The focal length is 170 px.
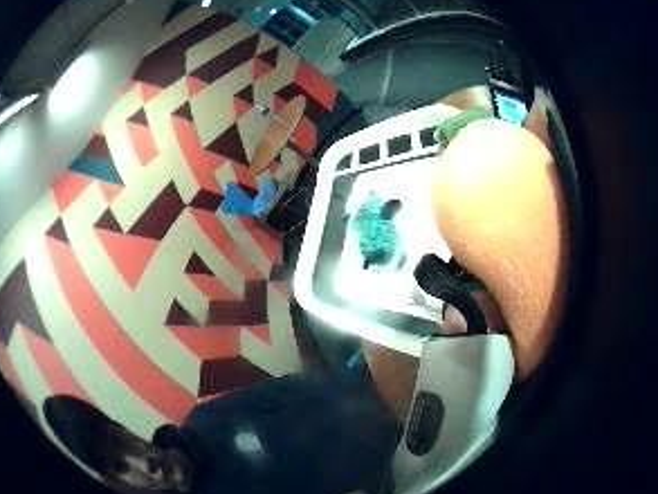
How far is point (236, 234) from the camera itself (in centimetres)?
186.4

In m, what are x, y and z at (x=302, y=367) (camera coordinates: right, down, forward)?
(-0.177, 1.066, 1.367)

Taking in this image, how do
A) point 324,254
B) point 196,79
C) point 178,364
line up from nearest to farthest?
point 324,254 → point 178,364 → point 196,79

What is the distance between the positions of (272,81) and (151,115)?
167.2 centimetres

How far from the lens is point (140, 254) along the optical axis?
81.4 centimetres

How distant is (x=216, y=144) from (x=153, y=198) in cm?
107.9

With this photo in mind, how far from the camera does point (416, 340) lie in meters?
0.201

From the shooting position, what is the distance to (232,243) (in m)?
1.739

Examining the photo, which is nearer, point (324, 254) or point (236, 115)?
point (324, 254)

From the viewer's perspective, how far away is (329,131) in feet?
7.364

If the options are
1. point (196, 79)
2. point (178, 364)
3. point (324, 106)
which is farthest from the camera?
point (324, 106)

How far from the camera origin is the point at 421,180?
1.066 feet

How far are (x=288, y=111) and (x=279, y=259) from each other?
1.773m

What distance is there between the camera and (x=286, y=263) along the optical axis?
234.2 cm

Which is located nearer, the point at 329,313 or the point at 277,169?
the point at 329,313

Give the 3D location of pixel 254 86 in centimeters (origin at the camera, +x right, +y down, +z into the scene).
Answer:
(-84.3, -212.6, 154.9)

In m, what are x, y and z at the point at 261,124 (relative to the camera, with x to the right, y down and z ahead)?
(-0.832, -1.664, 1.871)

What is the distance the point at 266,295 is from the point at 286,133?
1512mm

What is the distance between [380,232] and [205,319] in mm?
1329

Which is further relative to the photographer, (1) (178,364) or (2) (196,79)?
(2) (196,79)

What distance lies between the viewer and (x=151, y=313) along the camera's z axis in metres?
0.698

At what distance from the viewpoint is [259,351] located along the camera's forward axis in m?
1.185

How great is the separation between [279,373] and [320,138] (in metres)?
2.882
